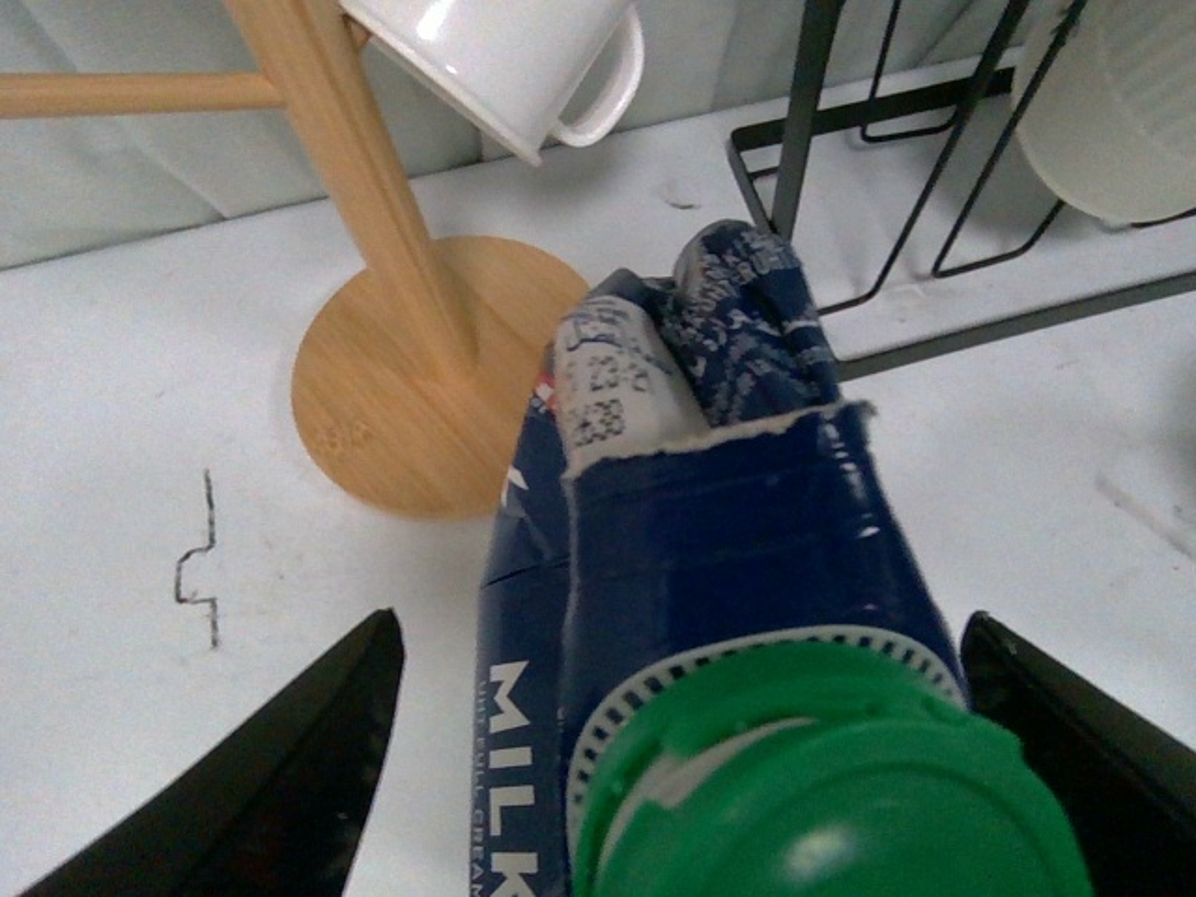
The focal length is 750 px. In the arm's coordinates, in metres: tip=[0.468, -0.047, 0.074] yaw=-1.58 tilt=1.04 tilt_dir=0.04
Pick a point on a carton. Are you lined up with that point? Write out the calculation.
Carton: at (712, 541)
Where the gripper would land, going straight down: (663, 616)
Offset right in the picture: about 0.004 m
Offset up in the picture: about -0.007 m (as if seen from straight overhead; perspective puts the point's pixel above the landing spot)
Picture right, in the arm's axes = (cos(yaw), sin(yaw)) = (cos(-1.58), sin(-1.58)) = (-0.009, -1.000)
Picture up, in the arm's axes = (-sin(yaw), cos(yaw)) = (1.000, -0.009)
Move = offset right * picture right + offset up * picture up = 0.004 * (-0.009, -1.000) + (-0.007) * (1.000, -0.009) = (-0.007, -0.004) m
New position = tip + move = (0.468, -0.047) + (-0.007, -0.004) = (0.461, -0.051) m
Length of the move = sqrt((-0.007)^2 + (-0.004)^2) = 0.008 m
Lined up (within 0.02 m)? 0.008 < 0.02, so yes
